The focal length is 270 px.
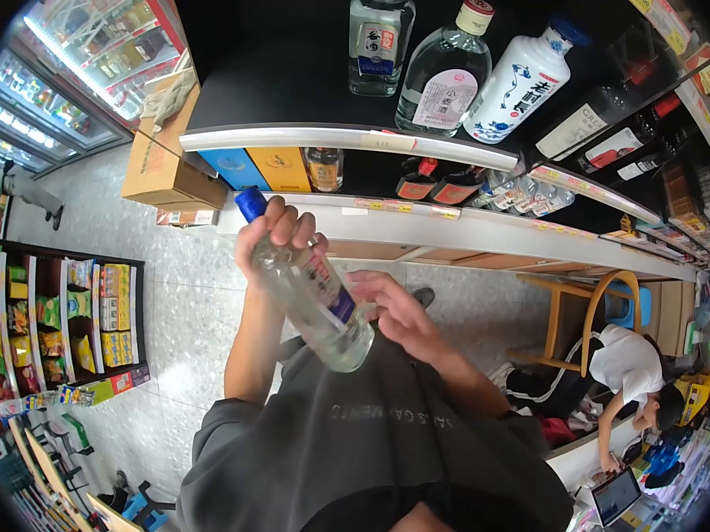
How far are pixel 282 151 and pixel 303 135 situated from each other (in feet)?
0.36

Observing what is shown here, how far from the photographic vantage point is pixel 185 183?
467 millimetres

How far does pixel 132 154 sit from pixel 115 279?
1.13 m

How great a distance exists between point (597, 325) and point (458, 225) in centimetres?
89.8

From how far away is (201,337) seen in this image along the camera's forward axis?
137.1 cm

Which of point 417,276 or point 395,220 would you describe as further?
point 417,276

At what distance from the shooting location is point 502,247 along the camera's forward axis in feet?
2.44

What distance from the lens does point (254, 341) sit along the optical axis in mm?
341

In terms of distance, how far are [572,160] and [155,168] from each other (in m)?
0.80

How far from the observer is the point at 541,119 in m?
0.29

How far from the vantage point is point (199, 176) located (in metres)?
0.51

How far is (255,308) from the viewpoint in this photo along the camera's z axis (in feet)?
1.08

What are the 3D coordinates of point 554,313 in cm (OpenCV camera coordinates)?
(100.3, 23.9, 108.8)

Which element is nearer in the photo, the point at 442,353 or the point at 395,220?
the point at 442,353

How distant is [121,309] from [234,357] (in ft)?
4.63

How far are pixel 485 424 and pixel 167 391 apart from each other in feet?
6.03

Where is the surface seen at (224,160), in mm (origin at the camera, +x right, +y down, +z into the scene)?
(-252, -204, 455)

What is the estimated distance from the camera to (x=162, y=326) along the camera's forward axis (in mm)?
1380

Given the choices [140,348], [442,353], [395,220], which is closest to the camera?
[442,353]

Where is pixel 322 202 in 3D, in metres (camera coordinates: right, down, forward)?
(-0.080, -0.154, 0.650)

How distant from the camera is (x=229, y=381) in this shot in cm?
35.9

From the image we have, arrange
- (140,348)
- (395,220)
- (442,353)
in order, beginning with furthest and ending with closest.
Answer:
(140,348) → (395,220) → (442,353)
